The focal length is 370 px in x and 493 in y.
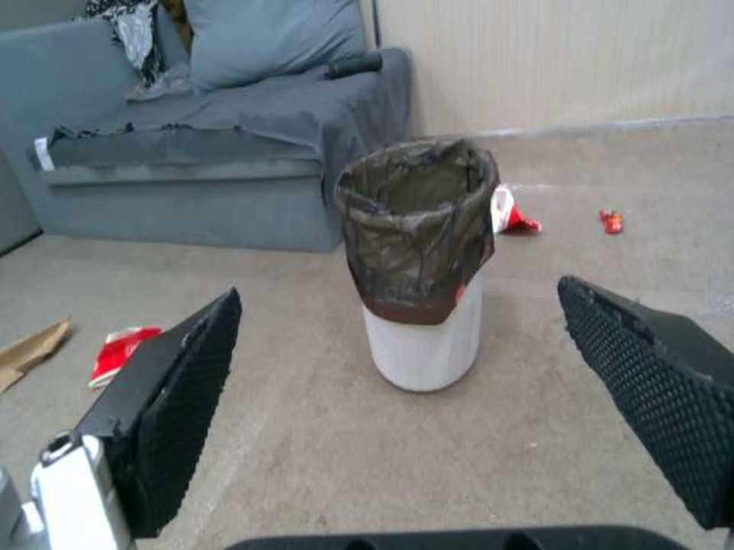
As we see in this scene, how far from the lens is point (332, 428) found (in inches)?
24.41

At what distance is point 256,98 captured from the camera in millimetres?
1122

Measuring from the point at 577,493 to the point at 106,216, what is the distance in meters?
1.52

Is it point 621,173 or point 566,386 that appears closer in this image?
point 566,386

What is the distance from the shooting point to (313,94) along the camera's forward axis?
1.02 meters

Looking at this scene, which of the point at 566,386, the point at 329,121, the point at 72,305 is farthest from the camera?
the point at 72,305

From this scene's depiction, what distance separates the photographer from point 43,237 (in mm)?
1502

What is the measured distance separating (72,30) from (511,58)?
1742 mm

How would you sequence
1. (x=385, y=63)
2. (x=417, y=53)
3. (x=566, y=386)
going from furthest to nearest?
(x=417, y=53), (x=385, y=63), (x=566, y=386)

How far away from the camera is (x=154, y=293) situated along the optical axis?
103.0cm

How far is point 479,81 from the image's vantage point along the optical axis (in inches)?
57.86

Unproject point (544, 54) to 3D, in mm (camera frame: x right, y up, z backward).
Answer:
(662, 620, -1359)

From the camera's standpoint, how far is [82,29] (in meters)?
1.53

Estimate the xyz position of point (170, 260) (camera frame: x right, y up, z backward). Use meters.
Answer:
(-0.601, 0.045, -1.159)

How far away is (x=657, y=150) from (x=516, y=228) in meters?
0.61

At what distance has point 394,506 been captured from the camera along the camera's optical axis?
0.51 m

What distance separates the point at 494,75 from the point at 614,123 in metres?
0.46

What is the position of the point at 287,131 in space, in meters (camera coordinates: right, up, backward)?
(-0.186, 0.269, -0.906)

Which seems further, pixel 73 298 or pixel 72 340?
pixel 73 298

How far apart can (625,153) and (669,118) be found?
0.31 meters

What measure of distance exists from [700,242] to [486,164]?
587mm

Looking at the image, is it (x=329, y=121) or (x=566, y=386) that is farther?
(x=329, y=121)

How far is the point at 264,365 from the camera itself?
2.472ft
